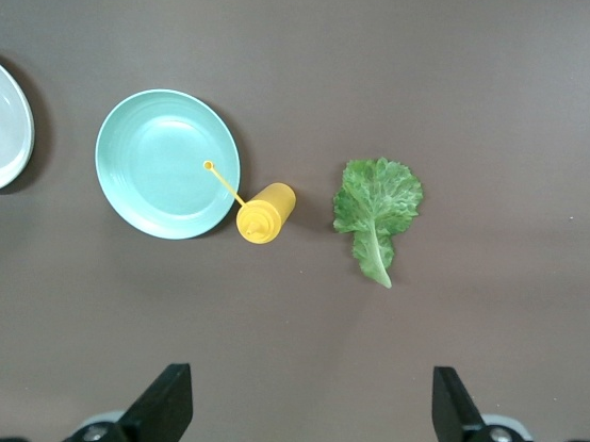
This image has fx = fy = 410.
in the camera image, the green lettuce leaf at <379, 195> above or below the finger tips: above
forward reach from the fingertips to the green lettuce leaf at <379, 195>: 0.392 m
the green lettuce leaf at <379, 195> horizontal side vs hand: right
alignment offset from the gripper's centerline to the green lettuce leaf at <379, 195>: right: 0.063 m, up: 0.056 m
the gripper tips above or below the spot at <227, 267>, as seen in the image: below
